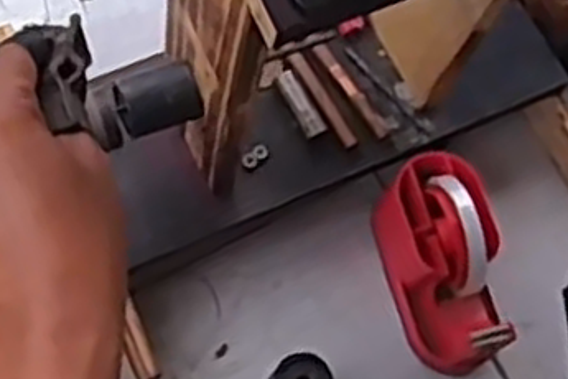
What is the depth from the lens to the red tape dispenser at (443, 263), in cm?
82.5
